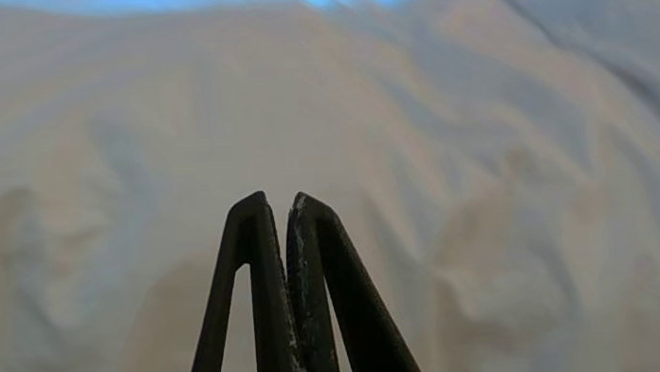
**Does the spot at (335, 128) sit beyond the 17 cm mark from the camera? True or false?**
True.

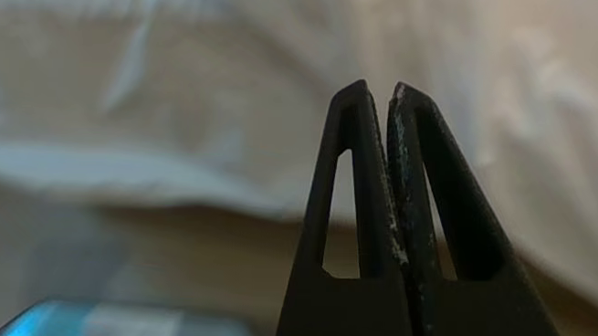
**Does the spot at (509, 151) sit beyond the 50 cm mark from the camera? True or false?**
False.

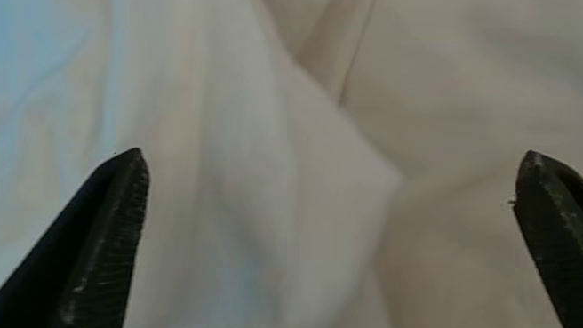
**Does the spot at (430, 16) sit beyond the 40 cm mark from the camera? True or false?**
False.

